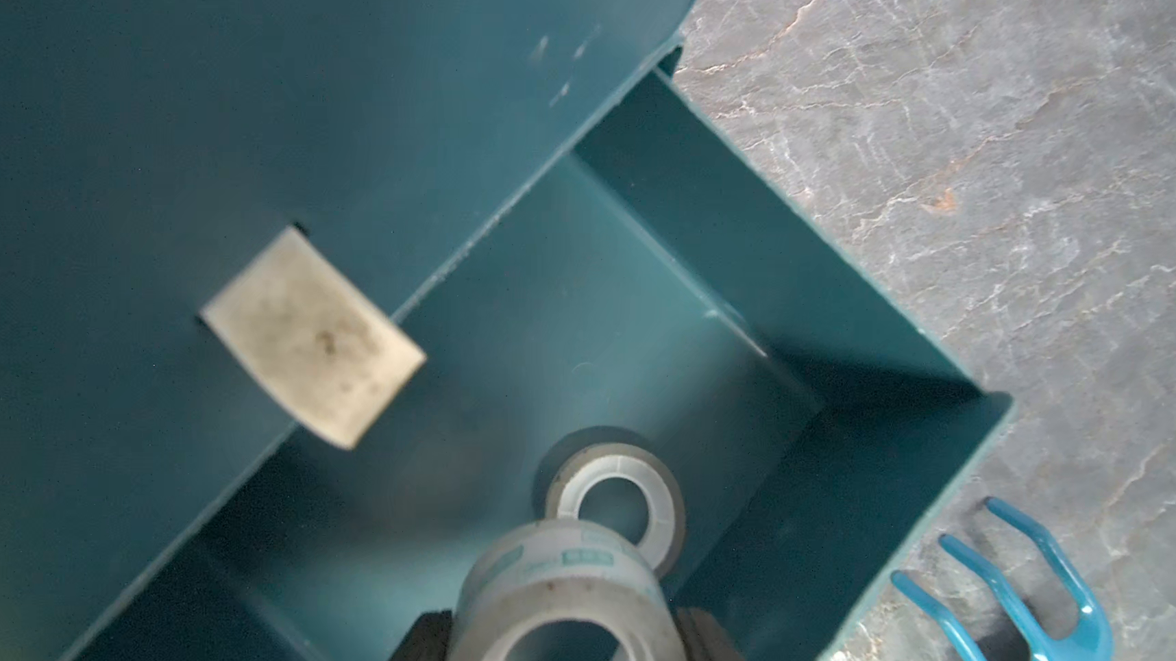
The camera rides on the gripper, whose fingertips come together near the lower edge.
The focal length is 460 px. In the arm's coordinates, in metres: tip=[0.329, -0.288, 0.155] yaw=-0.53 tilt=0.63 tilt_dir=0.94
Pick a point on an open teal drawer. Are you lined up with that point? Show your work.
Open teal drawer: pixel (850, 310)
Where the gripper would land if lowered vertically: (534, 528)
Offset right in the image ≈ 0.086 m
Offset up in the image ≈ 0.073 m
Image right, in the arm's axes = (cos(yaw), sin(yaw)) = (cos(-0.53), sin(-0.53)) = (0.863, -0.506)
Image up, in the arm's axes = (-sin(yaw), cos(yaw)) = (0.506, 0.863)
Move = offset right · image right + offset up · image up = 0.086 · (0.863, -0.506) + 0.073 · (0.506, 0.863) = (0.111, 0.019) m
New position = tip + move = (0.329, -0.288) + (0.111, 0.019) = (0.440, -0.269) m
Distance to move = √(0.111² + 0.019²) = 0.113 m
Lined up (within 0.02 m)? 0.113 ≥ 0.02, so no
